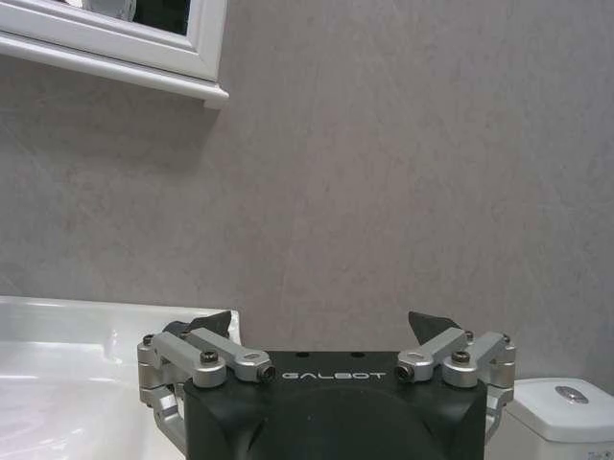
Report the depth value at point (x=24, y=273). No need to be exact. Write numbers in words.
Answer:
sixty-one centimetres
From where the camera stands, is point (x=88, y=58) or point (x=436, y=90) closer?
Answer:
point (x=88, y=58)
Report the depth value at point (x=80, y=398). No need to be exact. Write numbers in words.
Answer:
fifty-five centimetres
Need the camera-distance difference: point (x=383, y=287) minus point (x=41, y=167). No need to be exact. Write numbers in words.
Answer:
twenty-two centimetres
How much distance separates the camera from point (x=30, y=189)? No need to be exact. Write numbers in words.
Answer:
fifty-nine centimetres
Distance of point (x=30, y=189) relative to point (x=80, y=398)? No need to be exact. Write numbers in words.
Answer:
thirty-three centimetres
